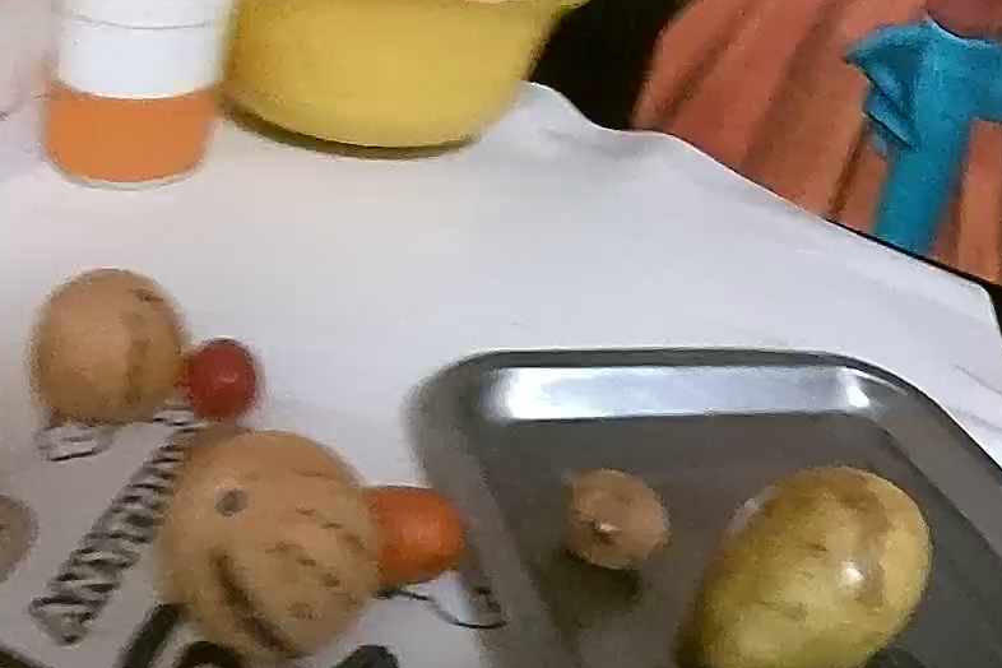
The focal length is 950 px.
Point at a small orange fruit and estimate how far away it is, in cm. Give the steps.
Location: (420, 533)
Endpoints: (411, 487), (424, 581)
Size in the image = √((424 - 411)² + (581 - 487)²) = 95 px
True size ≈ 2.3 cm
Distance = focal length × true size / size in the image = 950 × 2.3 / 95 = 23.0 cm
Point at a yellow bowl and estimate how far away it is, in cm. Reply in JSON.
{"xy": [394, 49], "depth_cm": 39.1}
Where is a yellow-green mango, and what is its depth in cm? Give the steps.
Location: (815, 578)
Endpoints: (721, 543), (900, 632)
Size in the image = √((900 - 721)² + (632 - 543)²) = 200 px
True size ≈ 5.0 cm
Distance = focal length × true size / size in the image = 950 × 5.0 / 200 = 23.8 cm
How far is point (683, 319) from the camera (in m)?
0.41
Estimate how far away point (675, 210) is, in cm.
50.8
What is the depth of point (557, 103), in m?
0.58
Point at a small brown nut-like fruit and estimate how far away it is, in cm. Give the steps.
Location: (617, 520)
Endpoints: (566, 517), (669, 523)
Size in the image = √((669 - 566)² + (523 - 517)²) = 103 px
True size ≈ 2.8 cm
Distance = focal length × true size / size in the image = 950 × 2.8 / 103 = 25.8 cm
